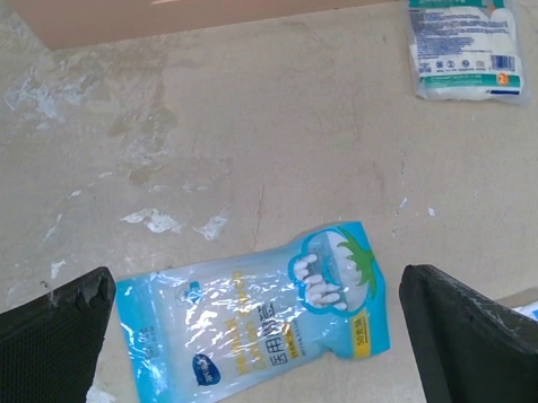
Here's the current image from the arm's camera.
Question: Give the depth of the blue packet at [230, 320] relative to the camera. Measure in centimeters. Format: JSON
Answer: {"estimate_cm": 31.3}

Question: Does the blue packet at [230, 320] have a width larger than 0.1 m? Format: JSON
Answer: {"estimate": false}

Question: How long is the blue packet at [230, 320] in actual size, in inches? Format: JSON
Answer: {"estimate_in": 6.8}

